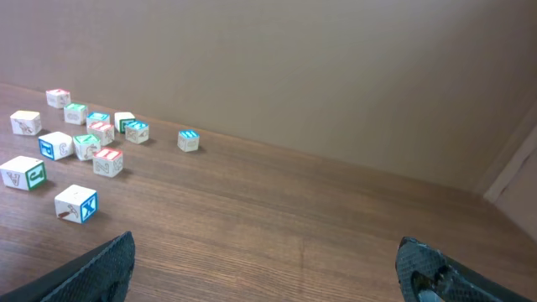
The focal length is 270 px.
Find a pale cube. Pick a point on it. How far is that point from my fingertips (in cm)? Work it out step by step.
Where the fingertips would meet: pixel (265, 250), depth ≈ 9.5 cm
Pale cube: pixel (23, 171), depth ≈ 32.9 cm
Forward = object depth - fingertip depth = 32.9 - 9.5 = 23.4 cm
Right of the fingertips ≈ -29.7 cm
Down from the fingertips ≈ -0.9 cm
Straight-line distance = sqrt(forward^2 + right^2 + down^2) = sqrt(23.4^2 + (-29.7)^2 + (-0.9)^2) = 37.8 cm
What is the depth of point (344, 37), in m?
0.54
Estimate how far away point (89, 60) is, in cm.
58.9
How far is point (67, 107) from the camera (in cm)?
50.8
